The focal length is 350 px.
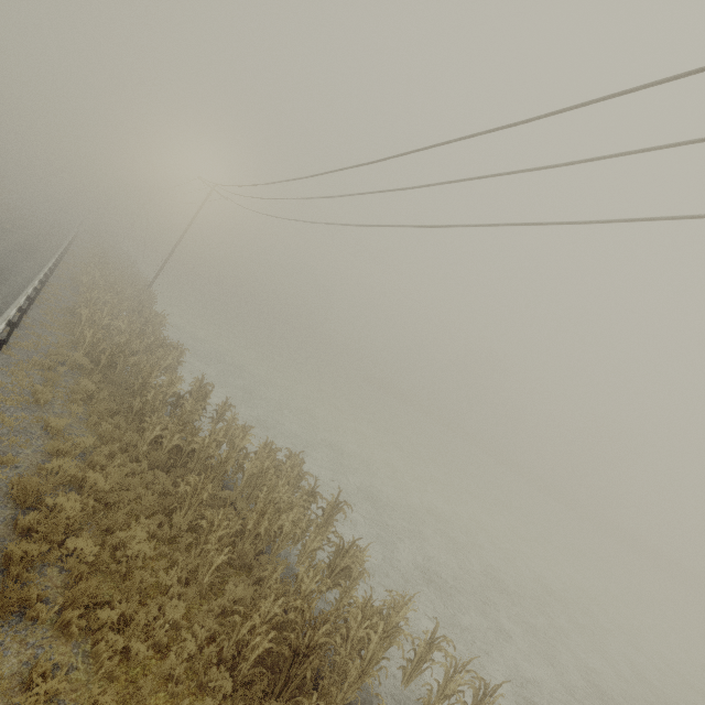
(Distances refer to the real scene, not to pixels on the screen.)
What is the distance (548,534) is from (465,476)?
8.82 metres

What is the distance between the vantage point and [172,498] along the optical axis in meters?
9.42

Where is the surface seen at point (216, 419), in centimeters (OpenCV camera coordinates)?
(-625, 306, 1620)

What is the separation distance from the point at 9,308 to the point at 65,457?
11.3 meters

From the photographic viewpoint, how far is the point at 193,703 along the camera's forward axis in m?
6.10

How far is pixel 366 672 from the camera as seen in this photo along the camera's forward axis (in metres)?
7.70

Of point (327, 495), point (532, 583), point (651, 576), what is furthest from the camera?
point (651, 576)

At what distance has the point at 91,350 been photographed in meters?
15.3

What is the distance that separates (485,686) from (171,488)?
933cm

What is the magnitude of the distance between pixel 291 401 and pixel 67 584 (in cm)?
2160

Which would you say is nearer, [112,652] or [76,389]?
[112,652]

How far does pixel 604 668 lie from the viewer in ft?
48.7

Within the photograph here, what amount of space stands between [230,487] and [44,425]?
19.0ft

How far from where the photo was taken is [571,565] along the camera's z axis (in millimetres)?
27438

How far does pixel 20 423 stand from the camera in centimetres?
981

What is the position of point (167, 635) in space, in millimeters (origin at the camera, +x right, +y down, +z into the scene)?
(-3523, 5395, 6730)

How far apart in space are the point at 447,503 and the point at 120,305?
2525 cm

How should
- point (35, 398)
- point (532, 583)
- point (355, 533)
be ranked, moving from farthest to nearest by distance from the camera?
point (532, 583) > point (355, 533) > point (35, 398)

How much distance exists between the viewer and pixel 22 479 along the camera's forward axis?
763 cm

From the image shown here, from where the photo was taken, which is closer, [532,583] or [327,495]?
[327,495]
